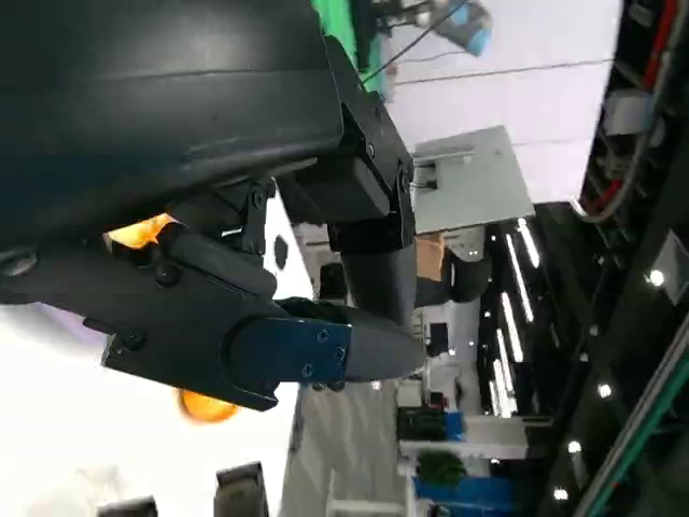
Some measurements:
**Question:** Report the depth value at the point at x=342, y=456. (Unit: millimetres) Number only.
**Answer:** 3428

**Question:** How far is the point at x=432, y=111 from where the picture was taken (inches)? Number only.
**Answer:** 86

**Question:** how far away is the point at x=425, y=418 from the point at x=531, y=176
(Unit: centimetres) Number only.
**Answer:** 456

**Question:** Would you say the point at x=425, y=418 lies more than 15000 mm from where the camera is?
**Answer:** No

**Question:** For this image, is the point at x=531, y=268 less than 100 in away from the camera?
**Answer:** No

